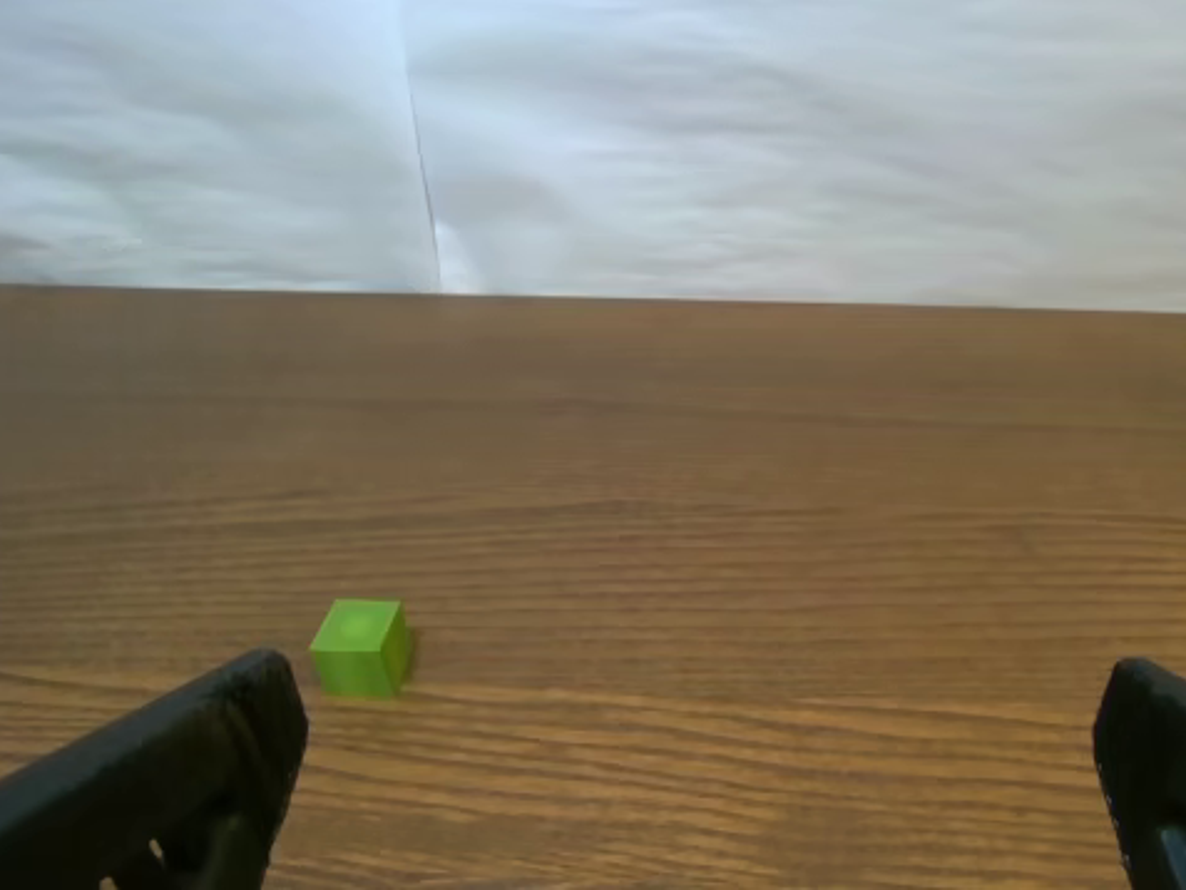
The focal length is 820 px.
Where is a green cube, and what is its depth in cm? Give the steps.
Pixel: (364, 640)
Edges: (311, 644), (408, 651)
Size in the image = sqrt((408 - 311)**2 + (651 - 644)**2) = 97 px
Physical size ~ 3.5 cm
Distance = focal length * physical size / size in the image = 820 * 3.5 / 97 = 29.6 cm
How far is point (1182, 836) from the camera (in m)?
0.084
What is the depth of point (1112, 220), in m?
0.593
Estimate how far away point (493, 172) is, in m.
0.595
